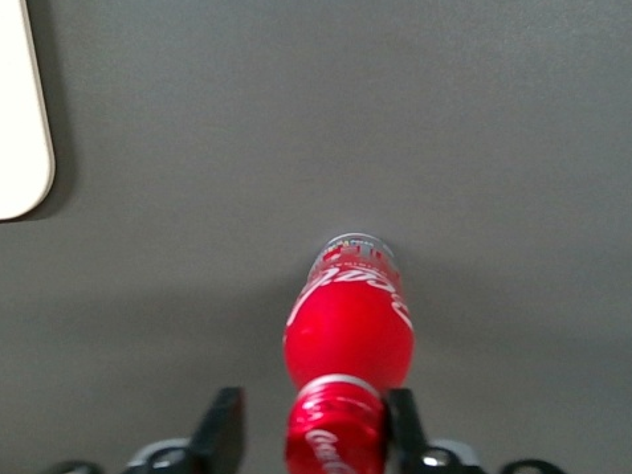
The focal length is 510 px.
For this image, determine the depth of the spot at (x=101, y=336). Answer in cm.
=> Approx. 32.0 cm.
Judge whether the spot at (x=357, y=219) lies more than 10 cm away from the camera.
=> Yes.
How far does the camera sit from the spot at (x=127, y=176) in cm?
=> Approx. 30.1 cm.
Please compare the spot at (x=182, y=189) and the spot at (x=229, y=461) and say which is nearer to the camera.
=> The spot at (x=229, y=461).
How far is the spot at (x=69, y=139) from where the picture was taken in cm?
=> Approx. 29.9 cm.
